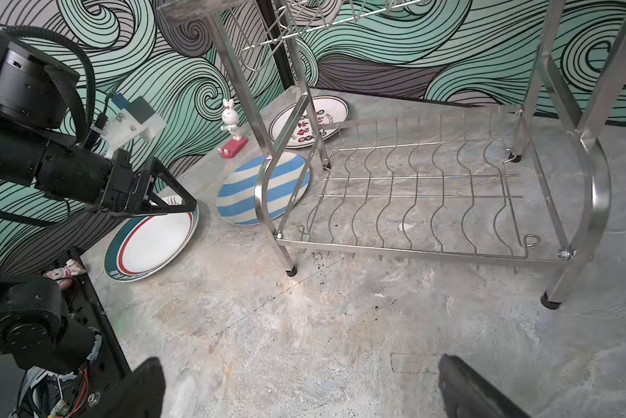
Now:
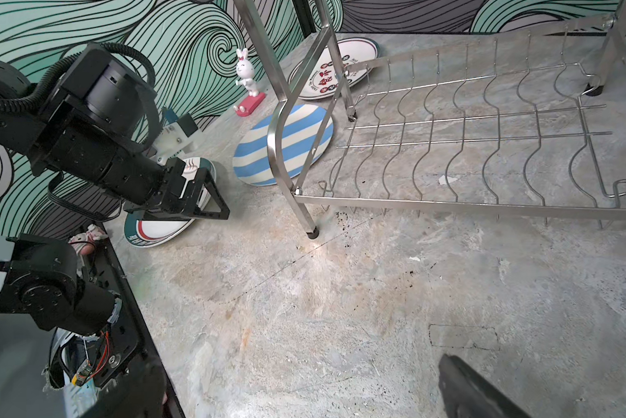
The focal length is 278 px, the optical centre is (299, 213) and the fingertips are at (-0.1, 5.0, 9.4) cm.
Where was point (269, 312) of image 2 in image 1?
[251, 345]
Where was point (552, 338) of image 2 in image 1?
[486, 362]
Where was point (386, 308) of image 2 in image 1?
[355, 339]
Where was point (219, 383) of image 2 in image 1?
[202, 416]
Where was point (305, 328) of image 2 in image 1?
[284, 360]
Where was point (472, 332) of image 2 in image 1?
[425, 359]
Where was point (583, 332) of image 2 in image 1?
[508, 356]
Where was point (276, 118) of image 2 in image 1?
[263, 172]
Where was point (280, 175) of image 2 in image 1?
[263, 220]
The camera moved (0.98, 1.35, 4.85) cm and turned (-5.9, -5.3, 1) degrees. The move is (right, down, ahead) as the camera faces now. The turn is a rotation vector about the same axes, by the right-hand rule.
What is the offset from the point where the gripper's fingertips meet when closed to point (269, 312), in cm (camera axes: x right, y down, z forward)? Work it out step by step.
Same point in image 1: (251, 345)
Lens distortion: small, but non-square pixels can throw off triangulation
Depth: about 33.6 cm
Right of the camera: about -3.7 cm
Down from the camera: about 11.2 cm
From the fingertips = (right, down, depth) - fingertips = (-3.7, 11.2, 33.6) - (-0.1, 5.0, 9.4) = (-3.6, 6.2, 24.2) cm
Would the fingertips close on that exact spot? no
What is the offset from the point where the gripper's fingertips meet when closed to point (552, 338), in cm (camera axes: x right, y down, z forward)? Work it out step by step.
Same point in image 1: (486, 362)
Lens distortion: small
Without the rotation = (486, 362) rotated by (5.9, 5.3, -1) degrees = (518, 332)
Parallax in x = 518 - 552 = -34 px
Pixels from centre = 518 - 299 = 219 px
Depth = (focal length * move right - pixels from centre * move ahead) / parallax = (278 * 0.98 - 219 * 4.85) / (-34) = (272.44 - 1062.15) / (-34) = -789.71 / (-34) = 23.2 cm
Right of the camera: about 21.2 cm
Down from the camera: about 9.8 cm
From the fingertips = (right, down, depth) - fingertips = (21.2, 9.8, 23.2) - (-0.1, 5.0, 9.4) = (21.3, 4.8, 13.8) cm
Would the fingertips close on that exact spot? no
